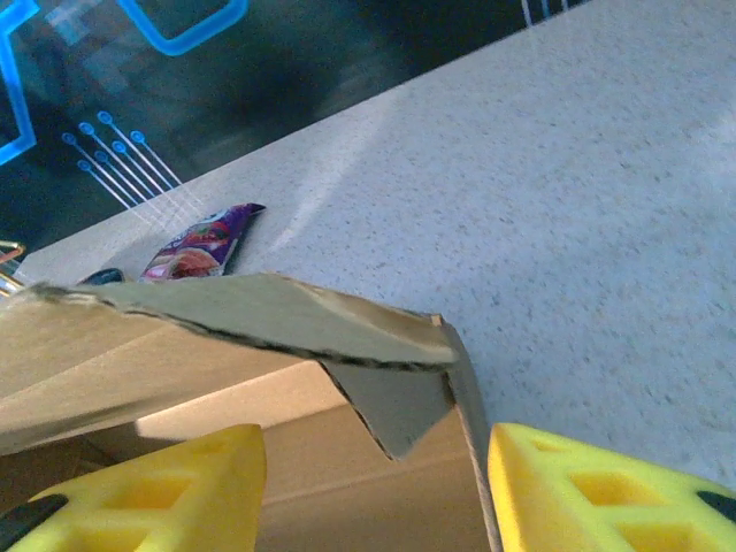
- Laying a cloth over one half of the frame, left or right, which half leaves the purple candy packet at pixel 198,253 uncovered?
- Right.
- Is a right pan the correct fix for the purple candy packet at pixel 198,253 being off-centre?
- No.
